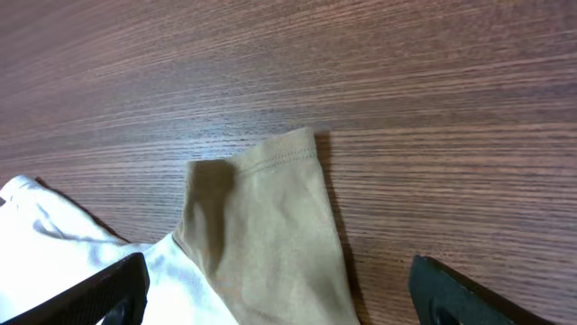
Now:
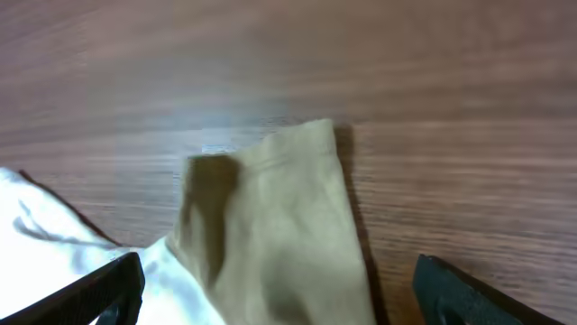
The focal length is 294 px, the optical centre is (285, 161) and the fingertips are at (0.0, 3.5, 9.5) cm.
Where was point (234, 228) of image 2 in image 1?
[232, 223]
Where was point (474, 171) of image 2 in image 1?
[431, 169]
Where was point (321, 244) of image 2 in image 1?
[306, 233]
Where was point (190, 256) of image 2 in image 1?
[194, 248]
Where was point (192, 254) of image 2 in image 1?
[196, 246]
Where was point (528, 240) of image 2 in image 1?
[473, 224]
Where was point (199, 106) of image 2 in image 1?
[199, 116]
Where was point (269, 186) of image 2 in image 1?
[261, 186]
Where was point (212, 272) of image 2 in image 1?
[213, 261]
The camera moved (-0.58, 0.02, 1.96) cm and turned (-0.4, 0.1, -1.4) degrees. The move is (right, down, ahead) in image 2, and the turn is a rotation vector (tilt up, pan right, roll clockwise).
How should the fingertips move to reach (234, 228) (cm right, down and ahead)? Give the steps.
Match in image 1: (232, 223)
Lens distortion: small
Corrected for the turn = (232, 223) rotated by (0.4, -0.1, 1.4) degrees = (230, 220)
Parallax in y = 220 - 228 = -8 px, too small to triangulate
Depth: about 13.5 cm
Right of the camera = (x - centre x) * depth / focal length = (234 - 285) * 13.5 / 294 = -2.3 cm
Down from the camera = (y - centre y) * depth / focal length = (228 - 161) * 13.5 / 294 = 3.1 cm
From the fingertips = (right, down, depth) - fingertips = (-2.3, 3.1, 13.5) - (0.0, 3.5, 9.5) = (-2.3, -0.4, 4.0) cm
Between the fingers? no
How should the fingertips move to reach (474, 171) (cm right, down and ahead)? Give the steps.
Match in image 1: (431, 169)
Lens distortion: small
Corrected for the turn = (431, 169) rotated by (0.4, -0.1, 1.4) degrees = (430, 170)
Parallax in x = 430 - 474 = -44 px
Pixels from centre = 430 - 285 = 145 px
Depth = (focal length * move right - pixels from centre * move ahead) / parallax = (294 * (-0.58) - 145 * 1.96) / (-44) = (-170.52 - 284.2) / (-44) = -454.72 / (-44) = 10.3 cm
Right of the camera = (x - centre x) * depth / focal length = (474 - 285) * 10.3 / 294 = 6.6 cm
Down from the camera = (y - centre y) * depth / focal length = (171 - 161) * 10.3 / 294 = 0.4 cm
From the fingertips = (right, down, depth) - fingertips = (6.6, 0.4, 10.3) - (0.0, 3.5, 9.5) = (6.6, -3.1, 0.8) cm
Between the fingers? no
